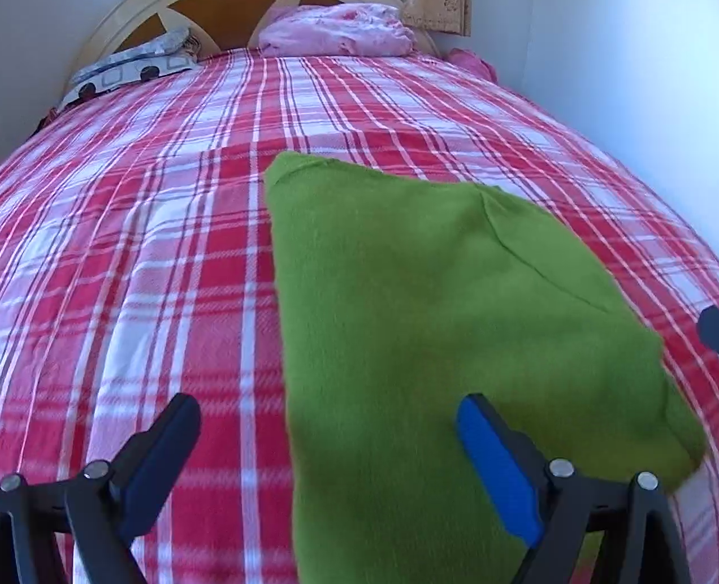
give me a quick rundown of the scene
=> A bed with a red and white plaid cover fills most of the view, with a green piece of fabric lying on it near the camera. At the far end there's a curved headboard with a pink bundle of fabric in front of it, and a pale wall on the right.
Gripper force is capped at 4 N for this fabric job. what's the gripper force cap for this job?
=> The gripper force is capped at 4 N.
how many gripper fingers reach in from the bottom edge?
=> Two
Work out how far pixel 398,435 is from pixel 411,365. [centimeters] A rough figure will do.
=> approx. 3 centimeters
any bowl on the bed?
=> No, no bowl.
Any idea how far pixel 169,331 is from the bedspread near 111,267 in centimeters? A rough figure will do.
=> approx. 10 centimeters
